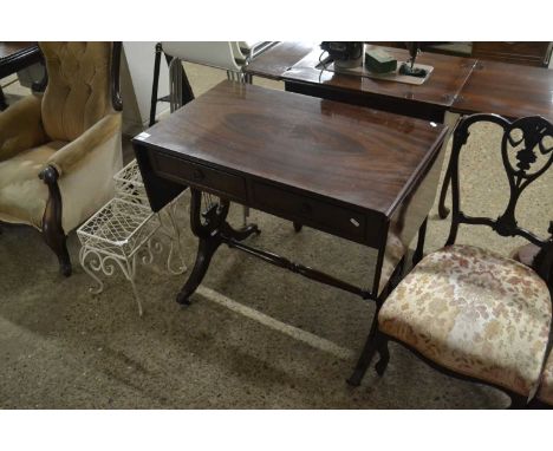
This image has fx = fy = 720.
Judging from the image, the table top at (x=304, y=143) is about 2.7ft long.
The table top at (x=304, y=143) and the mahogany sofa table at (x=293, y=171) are 0.5ft apart.
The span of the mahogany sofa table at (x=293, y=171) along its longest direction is 2.9ft.
